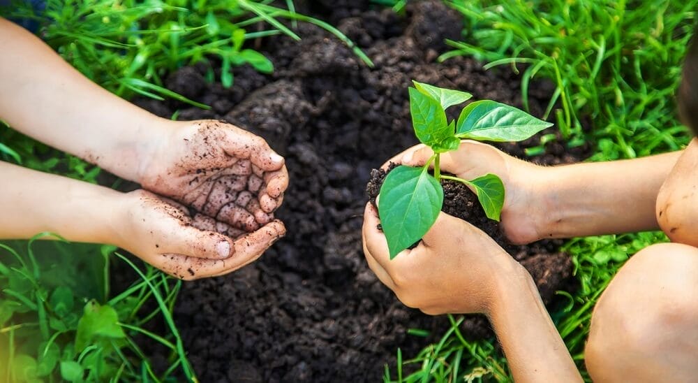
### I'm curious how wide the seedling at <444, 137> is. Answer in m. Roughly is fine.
~0.15 m

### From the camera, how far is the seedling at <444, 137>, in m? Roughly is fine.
~0.88 m

